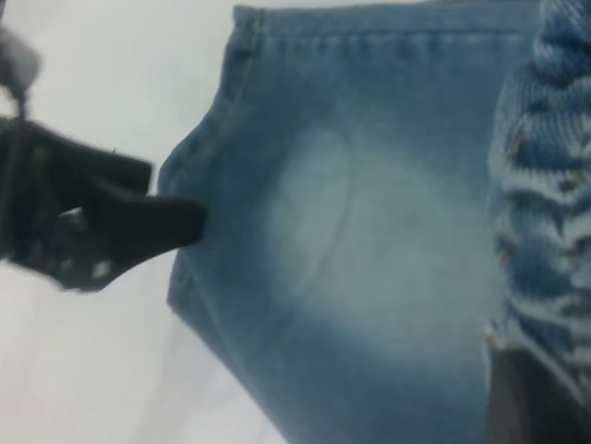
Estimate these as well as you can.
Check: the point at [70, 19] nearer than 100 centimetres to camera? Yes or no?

yes

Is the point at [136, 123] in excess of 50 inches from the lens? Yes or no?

no

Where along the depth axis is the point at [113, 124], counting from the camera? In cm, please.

61.8 centimetres

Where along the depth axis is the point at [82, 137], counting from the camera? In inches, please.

26.1 inches

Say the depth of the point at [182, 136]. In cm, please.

52.9 centimetres

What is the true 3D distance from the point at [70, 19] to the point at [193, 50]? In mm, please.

242 millimetres

